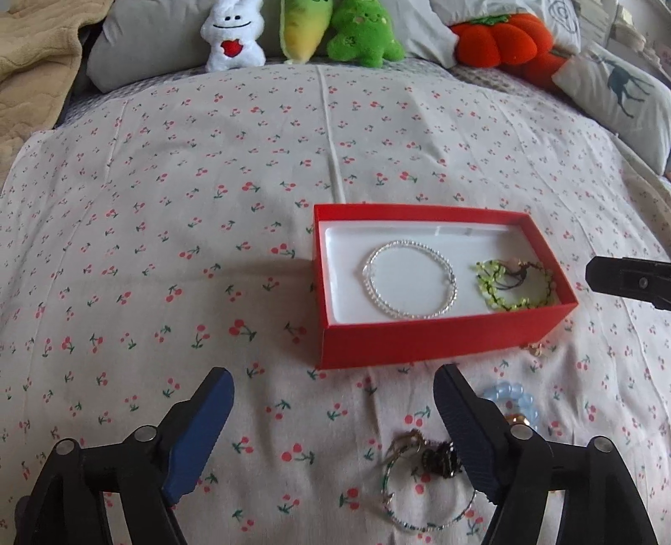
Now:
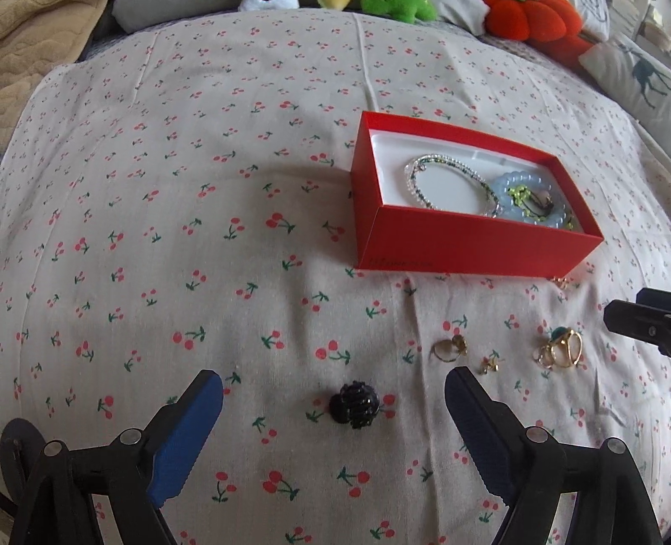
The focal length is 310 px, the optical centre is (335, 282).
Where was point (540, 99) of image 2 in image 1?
[514, 135]
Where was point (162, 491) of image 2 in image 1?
on the gripper
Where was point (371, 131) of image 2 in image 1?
[325, 225]
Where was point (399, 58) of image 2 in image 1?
[364, 113]
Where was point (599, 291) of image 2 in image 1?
[579, 349]
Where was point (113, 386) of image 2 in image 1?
hidden
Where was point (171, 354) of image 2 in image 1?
hidden
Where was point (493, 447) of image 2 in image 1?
on the gripper
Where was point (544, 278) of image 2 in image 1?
[517, 347]
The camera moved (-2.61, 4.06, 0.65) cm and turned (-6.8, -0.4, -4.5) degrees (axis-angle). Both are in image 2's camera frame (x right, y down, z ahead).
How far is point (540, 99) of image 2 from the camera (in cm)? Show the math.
Match in image 1: (514, 135)
Lens distortion: too large to triangulate
Depth ≈ 34.4 cm
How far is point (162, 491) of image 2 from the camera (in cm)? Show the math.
Match in image 1: it moves with the camera, so can't triangulate
Depth ≈ 5.5 cm
